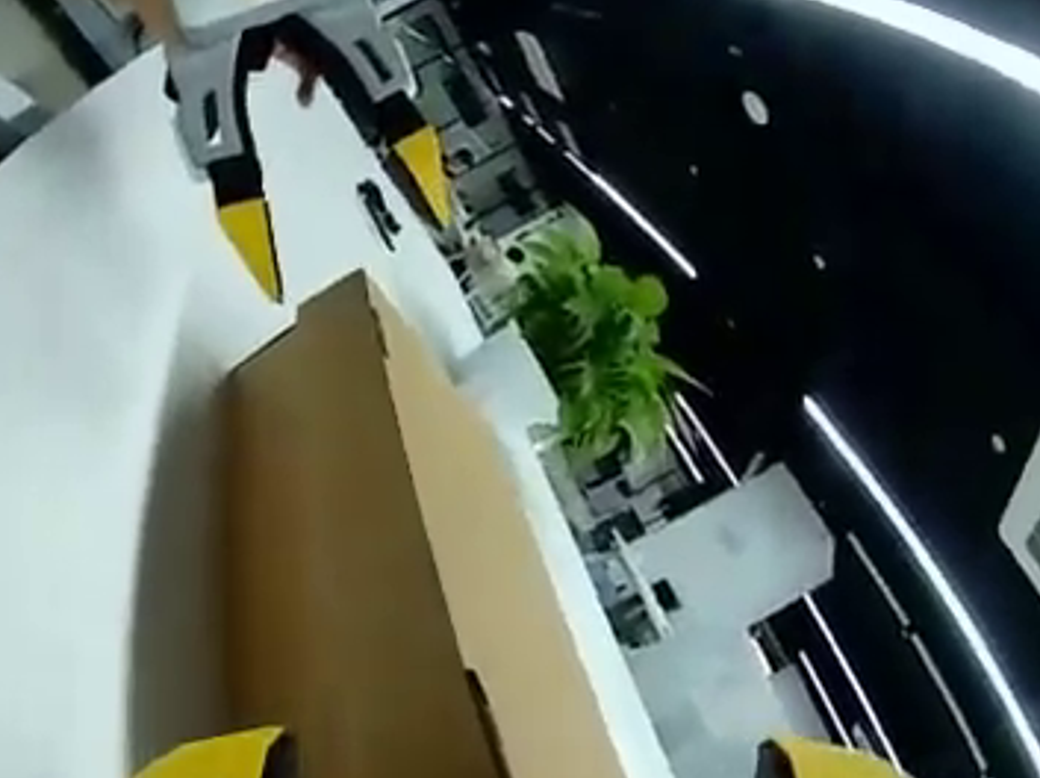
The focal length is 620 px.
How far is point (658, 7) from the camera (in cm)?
298.4
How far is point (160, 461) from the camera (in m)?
0.22
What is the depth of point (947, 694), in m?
3.77
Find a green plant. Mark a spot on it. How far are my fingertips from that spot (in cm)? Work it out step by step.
Where the fingertips would meet: at (554, 720), depth ≈ 12.8 cm
Green plant: at (584, 313), depth ≈ 81.4 cm
Ahead = object depth - fingertip depth = 81.4 - 12.8 = 68.6 cm
Right of the fingertips ≈ 9.9 cm
Down from the fingertips ≈ -26.3 cm
Distance = √(ahead² + right² + down²) = √(68.6² + 9.9² + (-26.3)²) = 74.1 cm
